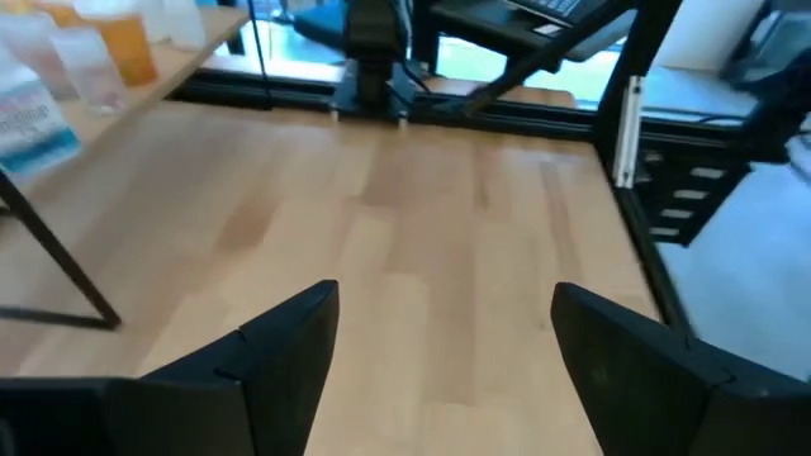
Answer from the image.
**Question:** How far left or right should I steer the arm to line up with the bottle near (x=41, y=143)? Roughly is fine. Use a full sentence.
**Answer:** Taken left-right from the claw, the bottle near (x=41, y=143) is located 268 mm to the left.

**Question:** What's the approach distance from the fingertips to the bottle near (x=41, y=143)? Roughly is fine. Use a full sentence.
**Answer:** Depth-wise, along the approach, the bottle near (x=41, y=143) lies in front of the fingers by 190 mm.

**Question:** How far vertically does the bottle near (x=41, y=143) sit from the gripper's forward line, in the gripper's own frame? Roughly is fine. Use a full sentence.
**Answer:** The vertical component of the bottle near (x=41, y=143)'s offset from the gripper axis, in the wrist image, is 16 mm up.

